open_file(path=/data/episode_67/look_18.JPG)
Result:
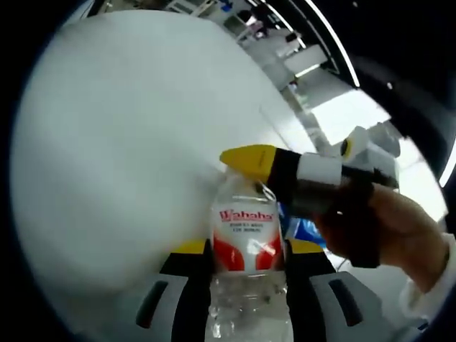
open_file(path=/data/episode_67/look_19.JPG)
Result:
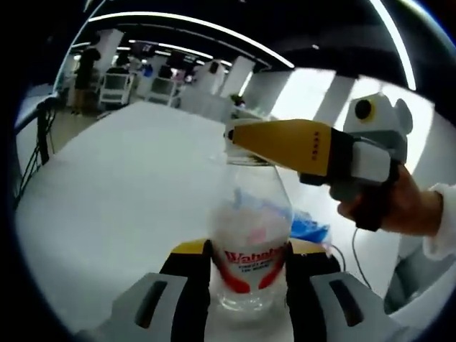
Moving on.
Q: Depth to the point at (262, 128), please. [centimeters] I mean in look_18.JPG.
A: 32.8 cm
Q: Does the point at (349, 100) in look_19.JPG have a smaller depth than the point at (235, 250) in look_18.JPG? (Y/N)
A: N
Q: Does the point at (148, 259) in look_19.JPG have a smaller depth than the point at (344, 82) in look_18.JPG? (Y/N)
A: Y
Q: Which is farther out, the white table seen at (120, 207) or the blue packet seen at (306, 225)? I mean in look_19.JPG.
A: The blue packet
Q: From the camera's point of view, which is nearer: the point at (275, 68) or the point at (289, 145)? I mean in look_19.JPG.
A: The point at (289, 145)
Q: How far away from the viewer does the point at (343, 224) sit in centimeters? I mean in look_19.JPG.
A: 41.6 cm
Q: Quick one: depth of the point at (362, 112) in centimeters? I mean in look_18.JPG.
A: 232.7 cm
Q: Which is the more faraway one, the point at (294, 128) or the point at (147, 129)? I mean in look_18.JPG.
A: The point at (294, 128)
